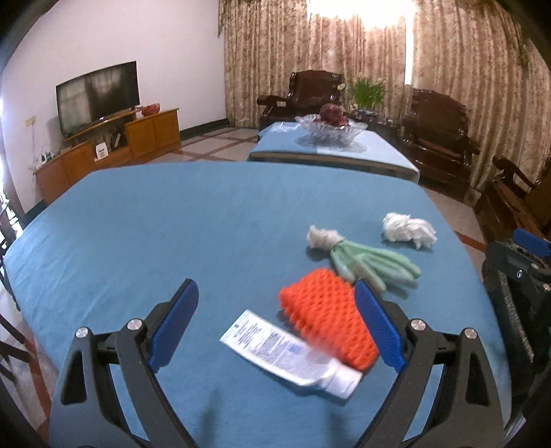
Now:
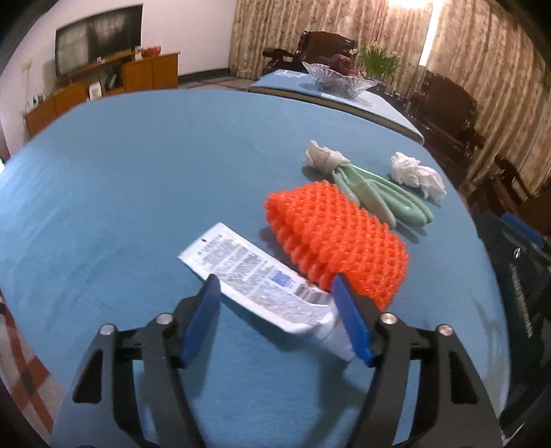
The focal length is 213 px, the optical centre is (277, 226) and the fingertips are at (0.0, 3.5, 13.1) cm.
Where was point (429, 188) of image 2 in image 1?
[421, 238]
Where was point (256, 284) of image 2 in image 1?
[278, 355]
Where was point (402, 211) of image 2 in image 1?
[390, 276]
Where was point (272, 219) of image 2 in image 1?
[284, 306]
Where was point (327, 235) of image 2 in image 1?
[325, 318]
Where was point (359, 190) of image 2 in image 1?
[352, 266]
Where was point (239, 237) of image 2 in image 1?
[261, 319]
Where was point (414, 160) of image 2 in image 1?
[404, 217]
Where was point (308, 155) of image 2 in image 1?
[309, 238]
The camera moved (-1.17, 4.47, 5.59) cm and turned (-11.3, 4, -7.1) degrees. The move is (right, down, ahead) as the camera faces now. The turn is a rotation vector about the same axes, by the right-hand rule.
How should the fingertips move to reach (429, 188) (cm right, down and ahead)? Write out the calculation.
In image 1: (421, 238)
Lens distortion: too large to triangulate
Depth ≈ 24.3 cm
Right of the camera ≈ 21.8 cm
Down from the camera ≈ -5.4 cm
From the fingertips = (right, down, depth) − fingertips = (21.8, -5.4, 24.3) − (0.0, 3.5, 13.1) = (21.8, -8.9, 11.2) cm
If I closed now, would that point be between the fingertips? no
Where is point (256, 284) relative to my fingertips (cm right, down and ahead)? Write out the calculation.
In image 1: (278, 355)
Lens distortion: too large to triangulate
Depth ≈ 13.6 cm
Right of the camera = (x − centre x) × depth ÷ focal length = (256 − 277) × 13.6 ÷ 213 = -1.3 cm
Down from the camera = (y − centre y) × depth ÷ focal length = (284 − 226) × 13.6 ÷ 213 = 3.7 cm
From the fingertips = (right, down, depth) − fingertips = (-1.3, 3.7, 13.6) − (0.0, 3.5, 13.1) = (-1.3, 0.2, 0.5) cm
If I closed now, would that point be between the fingertips? yes
